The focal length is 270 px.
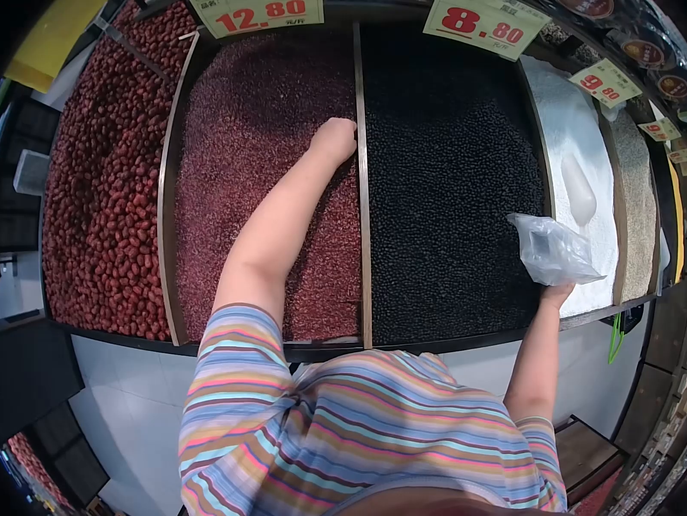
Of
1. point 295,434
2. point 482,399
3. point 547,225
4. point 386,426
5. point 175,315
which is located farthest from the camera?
point 175,315

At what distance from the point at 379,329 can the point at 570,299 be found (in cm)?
51.5

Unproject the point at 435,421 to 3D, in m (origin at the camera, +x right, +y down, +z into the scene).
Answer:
(0.092, 0.166, 0.220)

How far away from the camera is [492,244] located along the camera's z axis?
0.431 m

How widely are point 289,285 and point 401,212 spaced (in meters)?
0.242

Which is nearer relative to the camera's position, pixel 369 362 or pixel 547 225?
pixel 369 362

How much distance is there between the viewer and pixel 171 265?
1.489ft

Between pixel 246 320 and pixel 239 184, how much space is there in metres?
0.301

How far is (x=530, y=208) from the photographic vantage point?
0.421 meters

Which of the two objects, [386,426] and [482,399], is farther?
[482,399]

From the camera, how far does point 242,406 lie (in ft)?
0.577

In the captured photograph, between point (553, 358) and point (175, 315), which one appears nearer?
point (553, 358)

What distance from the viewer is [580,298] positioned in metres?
0.484

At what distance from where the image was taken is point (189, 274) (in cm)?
45.4

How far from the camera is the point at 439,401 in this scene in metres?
0.261

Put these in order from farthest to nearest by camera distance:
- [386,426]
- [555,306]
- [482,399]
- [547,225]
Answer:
[555,306] → [547,225] → [482,399] → [386,426]

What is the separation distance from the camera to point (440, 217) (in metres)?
0.444

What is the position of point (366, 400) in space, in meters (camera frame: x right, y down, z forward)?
(0.021, 0.142, 0.237)

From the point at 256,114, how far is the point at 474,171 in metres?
0.414

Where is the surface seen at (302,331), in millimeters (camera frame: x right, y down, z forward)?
(-84, 148, 516)

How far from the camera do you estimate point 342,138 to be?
1.281ft

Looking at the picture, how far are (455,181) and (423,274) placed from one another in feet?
0.591

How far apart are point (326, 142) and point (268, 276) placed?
0.219 metres
